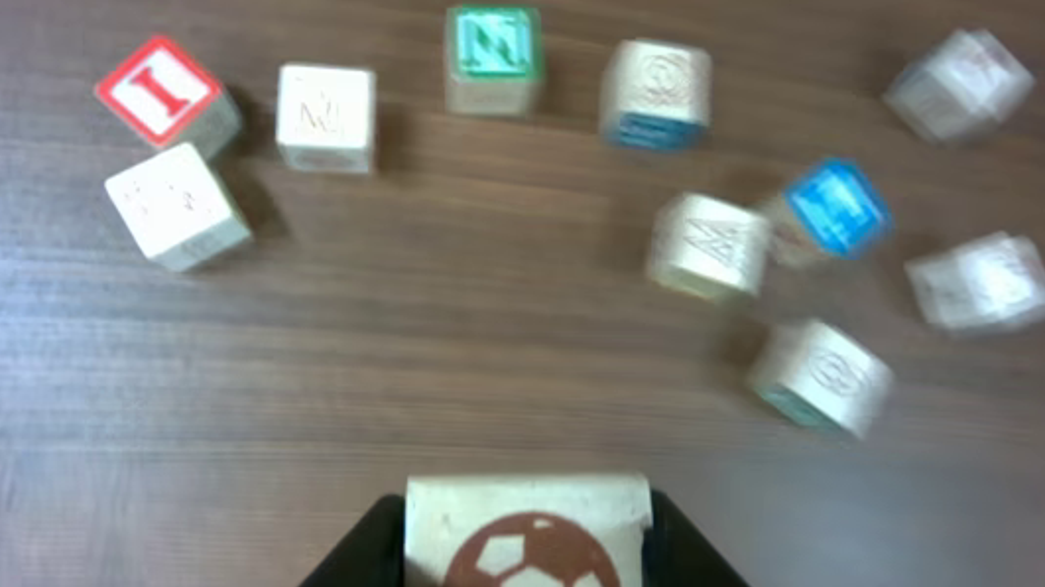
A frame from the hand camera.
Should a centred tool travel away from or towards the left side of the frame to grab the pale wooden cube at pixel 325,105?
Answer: towards
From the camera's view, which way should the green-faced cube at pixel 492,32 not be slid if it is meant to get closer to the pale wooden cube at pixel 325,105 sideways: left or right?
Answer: right
